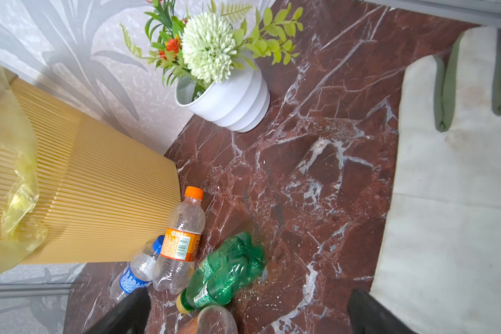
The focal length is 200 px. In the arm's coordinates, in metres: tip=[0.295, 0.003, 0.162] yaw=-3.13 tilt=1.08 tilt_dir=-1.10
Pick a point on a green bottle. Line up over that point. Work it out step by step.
Green bottle: at (230, 268)
Going straight down, the gripper lands at: (344, 290)
Offset right in the picture: about -0.106 m
Offset up in the picture: about 0.022 m
Picture right, in the arm's axes = (cos(yaw), sin(yaw)) = (cos(-3.13), sin(-3.13)) = (-1.000, -0.012)
Picture up, in the arm's axes = (-sin(yaw), cos(yaw)) = (0.012, -1.000)
Move = offset right * picture right + offset up * picture up = -0.106 * (-1.000, -0.012) + 0.022 * (0.012, -1.000) = (0.106, -0.021) m
Target = tip + move = (0.295, 0.003) + (0.106, -0.021) = (0.401, -0.018) m
Length of the move = sqrt(0.106^2 + (-0.021)^2) = 0.108 m
Lined up before moving (within 0.02 m)? 0.108 >= 0.02, so no
